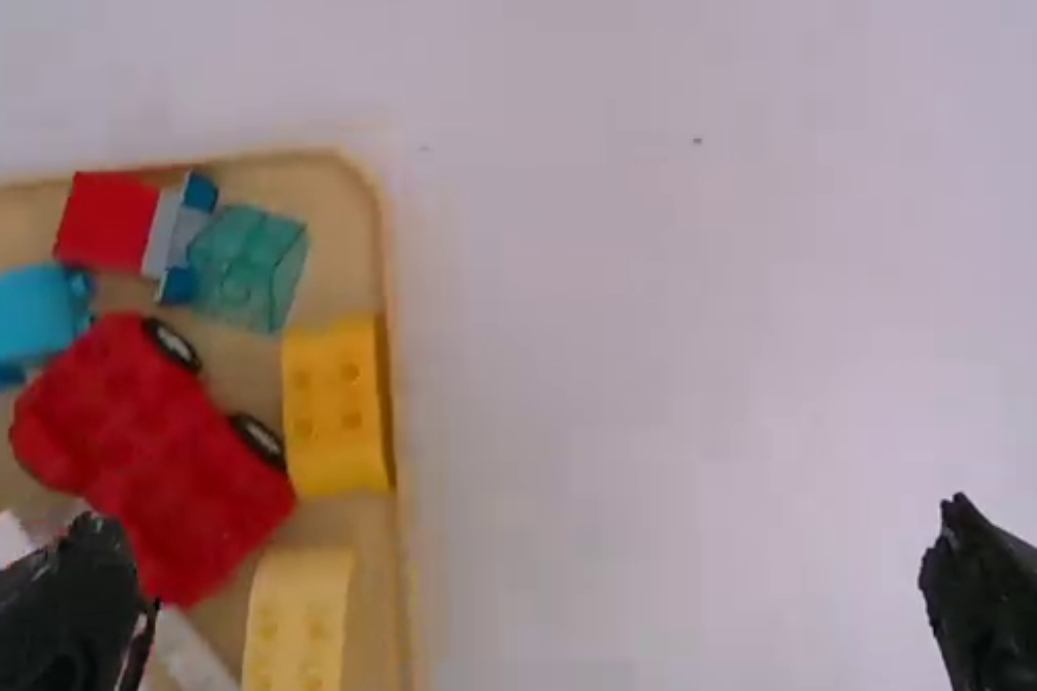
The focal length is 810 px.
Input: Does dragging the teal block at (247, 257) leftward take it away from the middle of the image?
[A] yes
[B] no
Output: A
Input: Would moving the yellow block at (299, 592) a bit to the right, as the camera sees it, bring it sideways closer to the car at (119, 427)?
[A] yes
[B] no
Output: B
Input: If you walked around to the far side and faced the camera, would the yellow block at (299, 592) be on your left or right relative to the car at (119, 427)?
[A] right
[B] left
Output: B
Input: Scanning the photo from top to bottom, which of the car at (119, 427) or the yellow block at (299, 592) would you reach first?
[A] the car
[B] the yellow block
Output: A
